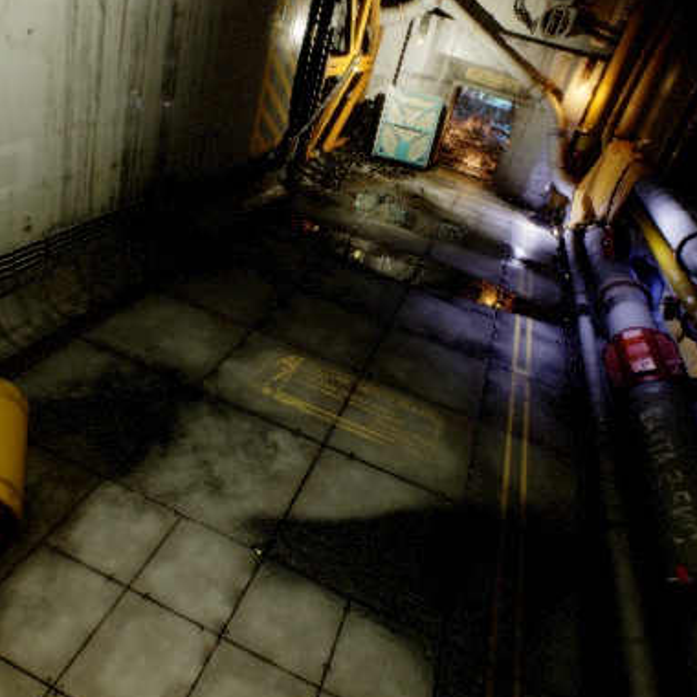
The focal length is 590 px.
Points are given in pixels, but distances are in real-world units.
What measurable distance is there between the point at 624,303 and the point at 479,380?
3568 mm

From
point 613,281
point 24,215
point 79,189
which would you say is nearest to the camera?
point 24,215

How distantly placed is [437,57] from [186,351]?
43.0 ft

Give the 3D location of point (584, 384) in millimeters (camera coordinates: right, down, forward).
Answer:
(3234, 452, 8350)

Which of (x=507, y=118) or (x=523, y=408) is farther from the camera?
(x=507, y=118)

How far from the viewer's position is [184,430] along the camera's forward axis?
5.73 meters

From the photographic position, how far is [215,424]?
5.91m

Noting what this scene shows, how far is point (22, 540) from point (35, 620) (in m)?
0.66

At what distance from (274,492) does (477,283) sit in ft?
22.2

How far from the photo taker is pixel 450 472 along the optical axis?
248 inches

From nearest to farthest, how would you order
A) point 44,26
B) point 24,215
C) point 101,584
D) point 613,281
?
point 101,584, point 44,26, point 24,215, point 613,281

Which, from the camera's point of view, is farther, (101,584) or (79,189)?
(79,189)

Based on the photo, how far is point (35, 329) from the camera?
6289mm

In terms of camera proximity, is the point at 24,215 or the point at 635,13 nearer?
the point at 24,215

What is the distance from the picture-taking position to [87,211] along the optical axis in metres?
6.72

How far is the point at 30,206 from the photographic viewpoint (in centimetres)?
580

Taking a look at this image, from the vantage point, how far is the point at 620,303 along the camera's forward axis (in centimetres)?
992

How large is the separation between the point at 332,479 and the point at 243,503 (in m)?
0.94

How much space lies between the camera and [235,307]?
7.88m

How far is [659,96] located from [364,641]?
15087 millimetres

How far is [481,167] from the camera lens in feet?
62.4

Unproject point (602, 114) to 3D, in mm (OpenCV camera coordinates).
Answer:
(6606, -6161, 15185)

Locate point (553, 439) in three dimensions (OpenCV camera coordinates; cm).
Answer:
(244, 106, 732)
